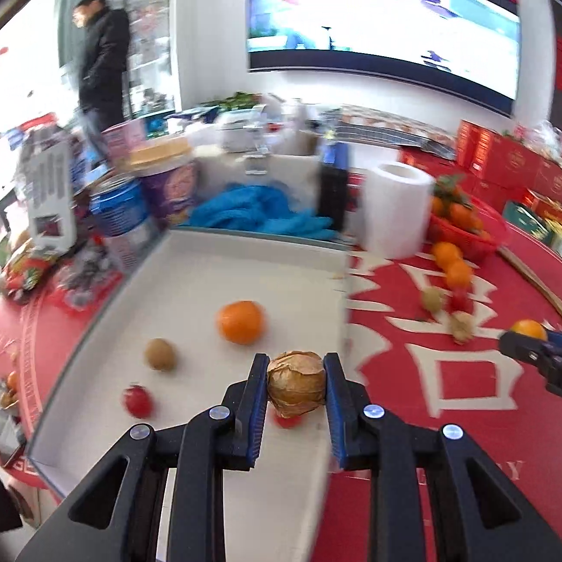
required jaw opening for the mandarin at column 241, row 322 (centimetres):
3.7
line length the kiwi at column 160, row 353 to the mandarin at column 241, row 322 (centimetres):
6.8
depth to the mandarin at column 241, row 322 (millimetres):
193
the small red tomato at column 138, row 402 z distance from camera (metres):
0.151
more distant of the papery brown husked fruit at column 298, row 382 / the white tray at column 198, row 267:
white tray
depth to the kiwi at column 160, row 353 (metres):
0.179
